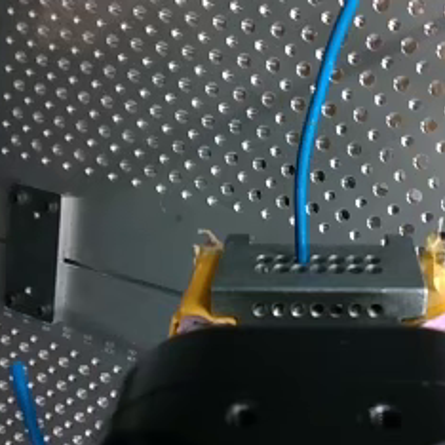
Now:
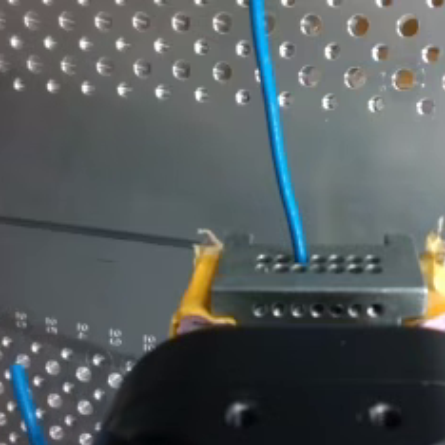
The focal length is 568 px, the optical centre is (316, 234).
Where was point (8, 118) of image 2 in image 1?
[223, 230]
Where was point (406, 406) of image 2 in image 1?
on the gripper
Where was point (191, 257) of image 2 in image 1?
hidden
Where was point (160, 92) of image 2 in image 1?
[351, 233]
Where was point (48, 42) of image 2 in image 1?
[267, 181]
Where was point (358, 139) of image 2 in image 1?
out of view
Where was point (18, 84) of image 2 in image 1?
[236, 206]
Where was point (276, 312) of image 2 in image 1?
moved
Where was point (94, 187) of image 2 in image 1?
hidden
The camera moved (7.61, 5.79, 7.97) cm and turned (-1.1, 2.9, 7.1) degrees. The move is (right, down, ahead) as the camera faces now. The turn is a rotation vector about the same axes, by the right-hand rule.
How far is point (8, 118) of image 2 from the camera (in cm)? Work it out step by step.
In image 1: (223, 230)
Lens distortion: small
Corrected for the turn = (223, 230) rotated by (1.1, -2.9, -7.1) degrees = (193, 232)
Disparity in x = 193 - 8 = 185 px
Pixels from centre = 193 - 316 = -123 px
Depth = (focal length * move right - pixels from centre * move ahead) / disparity = (568 * 7.61 - (-123) * 7.97) / 185 = (4322.48 - (-980.31)) / 185 = 5302.79 / 185 = 28.7 cm
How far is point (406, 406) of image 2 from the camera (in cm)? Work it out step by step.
In image 1: it moves with the camera, so can't triangulate
Depth ~ 7.3 cm
